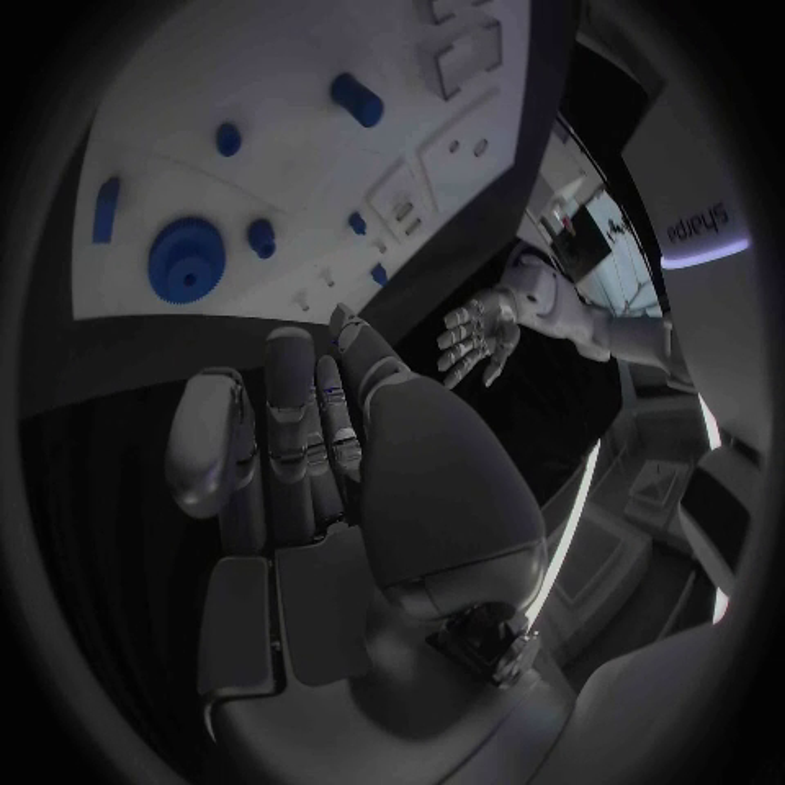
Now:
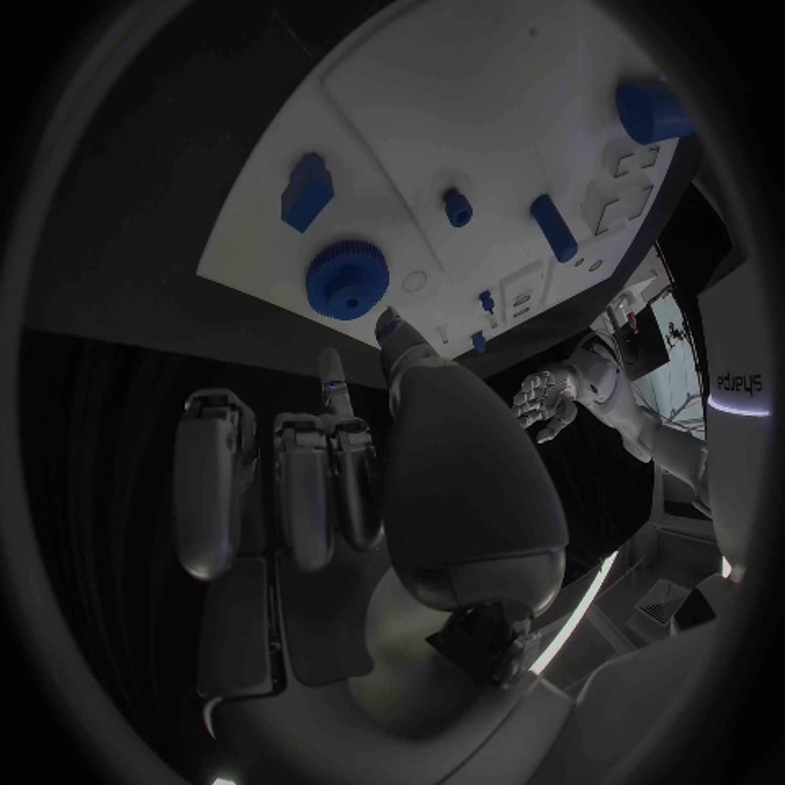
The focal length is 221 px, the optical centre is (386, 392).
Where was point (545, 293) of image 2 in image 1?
[432, 197]
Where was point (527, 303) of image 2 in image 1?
[413, 213]
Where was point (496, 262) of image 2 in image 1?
[343, 176]
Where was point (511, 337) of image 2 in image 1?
[423, 263]
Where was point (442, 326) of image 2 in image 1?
[323, 270]
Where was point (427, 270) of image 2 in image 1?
[262, 215]
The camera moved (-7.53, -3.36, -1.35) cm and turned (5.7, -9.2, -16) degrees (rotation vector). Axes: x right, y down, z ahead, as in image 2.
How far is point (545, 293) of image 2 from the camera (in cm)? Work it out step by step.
Same point in image 1: (432, 197)
Lens distortion: too large to triangulate
Depth by eye ≈ 24.6 cm
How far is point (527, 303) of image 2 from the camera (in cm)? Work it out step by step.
Same point in image 1: (413, 213)
Lens distortion: too large to triangulate
Depth by eye ≈ 25.6 cm
